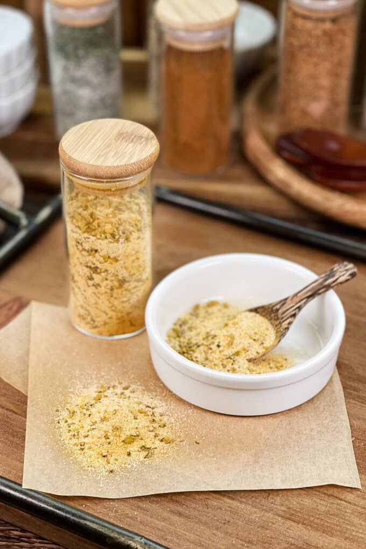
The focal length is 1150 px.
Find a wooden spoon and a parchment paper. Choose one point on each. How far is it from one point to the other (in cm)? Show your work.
Wooden spoon: pixel (300, 300), depth: about 63.7 cm
Parchment paper: pixel (193, 465), depth: about 58.8 cm
Gap across the image: about 10.3 cm
Depth gap = 63.7 - 58.8 = 4.9 cm
Total distance = sqrt(gap across the image^2 + depth gap^2) = sqrt(10.3^2 + 4.9^2) = 11.4 cm
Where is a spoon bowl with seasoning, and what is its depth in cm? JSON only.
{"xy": [241, 300], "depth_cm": 68.5}
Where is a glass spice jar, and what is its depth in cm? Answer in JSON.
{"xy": [108, 224], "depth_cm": 61.8}
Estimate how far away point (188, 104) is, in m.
0.78
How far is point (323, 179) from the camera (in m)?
0.78
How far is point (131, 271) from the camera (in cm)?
63.8
